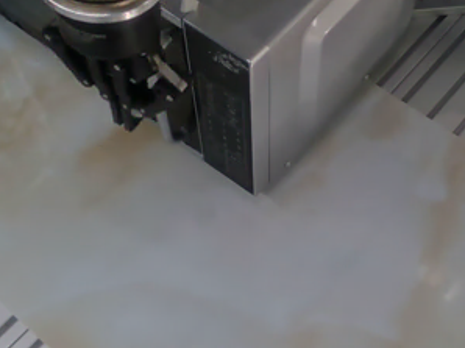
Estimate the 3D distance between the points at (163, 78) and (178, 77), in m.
0.01
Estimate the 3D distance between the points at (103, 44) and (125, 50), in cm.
1.7
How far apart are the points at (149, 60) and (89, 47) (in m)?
0.05
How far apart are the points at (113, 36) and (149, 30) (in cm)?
2.8
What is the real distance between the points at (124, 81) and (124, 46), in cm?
5.7
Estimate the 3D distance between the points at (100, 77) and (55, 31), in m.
0.05
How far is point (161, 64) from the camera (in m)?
0.55
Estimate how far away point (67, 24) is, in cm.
50.0
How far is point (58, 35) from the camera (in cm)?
57.4
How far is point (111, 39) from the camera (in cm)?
50.2
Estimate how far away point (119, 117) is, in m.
0.64
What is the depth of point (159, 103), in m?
0.57
